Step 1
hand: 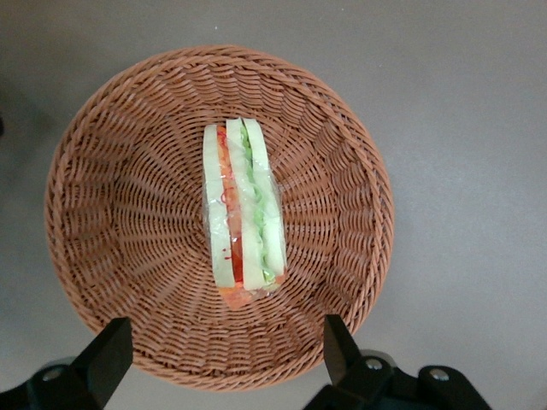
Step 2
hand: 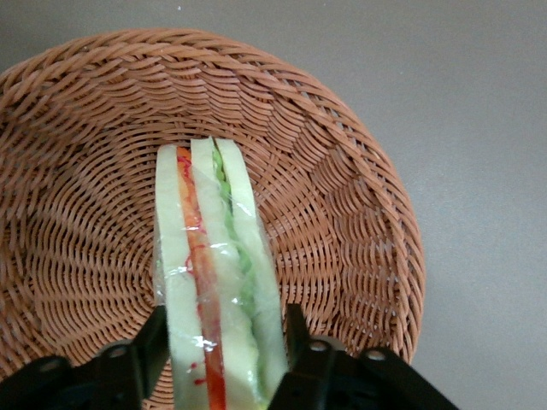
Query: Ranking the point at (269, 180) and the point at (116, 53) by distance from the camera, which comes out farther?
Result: The point at (269, 180).
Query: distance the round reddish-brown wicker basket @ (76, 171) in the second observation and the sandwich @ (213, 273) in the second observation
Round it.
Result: 14cm.
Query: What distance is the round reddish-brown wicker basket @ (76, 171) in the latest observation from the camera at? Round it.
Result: 21cm.
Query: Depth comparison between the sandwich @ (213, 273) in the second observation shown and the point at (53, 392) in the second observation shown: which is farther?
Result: The sandwich @ (213, 273) in the second observation shown.
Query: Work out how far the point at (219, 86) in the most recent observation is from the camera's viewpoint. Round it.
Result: 18cm.
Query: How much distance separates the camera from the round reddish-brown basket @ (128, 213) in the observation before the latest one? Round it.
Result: 32cm.
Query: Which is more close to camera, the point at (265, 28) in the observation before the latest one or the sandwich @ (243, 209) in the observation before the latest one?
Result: The sandwich @ (243, 209) in the observation before the latest one.
